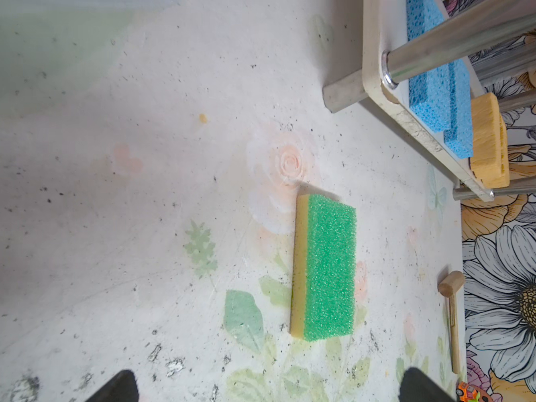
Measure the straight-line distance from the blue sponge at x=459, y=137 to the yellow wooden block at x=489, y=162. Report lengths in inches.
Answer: 4.3 in
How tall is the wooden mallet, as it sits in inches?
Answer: 1.0 in
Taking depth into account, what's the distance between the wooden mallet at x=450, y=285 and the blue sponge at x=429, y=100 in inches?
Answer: 13.5 in
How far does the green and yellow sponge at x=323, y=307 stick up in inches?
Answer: 0.8 in
